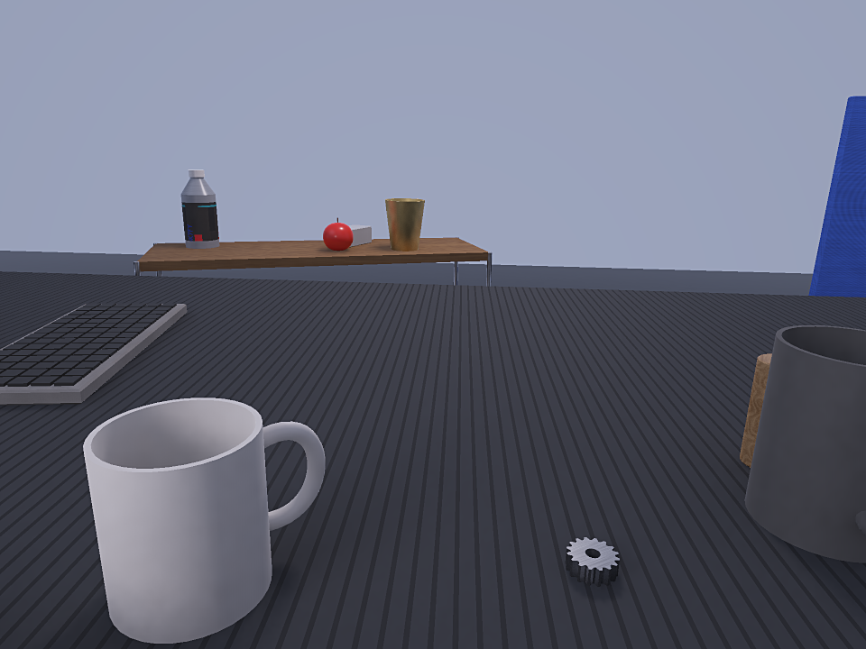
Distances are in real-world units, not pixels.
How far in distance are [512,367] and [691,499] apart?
26.1 centimetres

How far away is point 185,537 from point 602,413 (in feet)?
1.203

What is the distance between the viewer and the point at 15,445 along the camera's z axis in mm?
447

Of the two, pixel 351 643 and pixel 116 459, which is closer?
pixel 351 643

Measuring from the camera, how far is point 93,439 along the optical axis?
27.6 centimetres

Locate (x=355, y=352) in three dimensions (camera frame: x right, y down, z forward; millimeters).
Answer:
(-85, 31, 665)

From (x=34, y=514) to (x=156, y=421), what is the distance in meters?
0.128

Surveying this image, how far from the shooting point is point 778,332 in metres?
0.368

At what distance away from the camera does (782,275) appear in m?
4.530

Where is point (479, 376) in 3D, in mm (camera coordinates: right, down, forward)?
(47, 52, 604)

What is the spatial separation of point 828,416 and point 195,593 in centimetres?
33.3

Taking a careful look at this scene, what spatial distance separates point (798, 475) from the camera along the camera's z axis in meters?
0.342

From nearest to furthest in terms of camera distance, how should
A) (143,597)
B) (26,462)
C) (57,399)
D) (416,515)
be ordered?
(143,597) < (416,515) < (26,462) < (57,399)

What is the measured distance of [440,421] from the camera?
50.2cm

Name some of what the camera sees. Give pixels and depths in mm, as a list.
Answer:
- keyboard (80, 351): 599 mm
- mug (189, 515): 258 mm

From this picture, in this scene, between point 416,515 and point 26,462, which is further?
point 26,462

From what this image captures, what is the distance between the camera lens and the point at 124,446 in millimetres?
302

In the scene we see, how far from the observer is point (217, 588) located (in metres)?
0.274
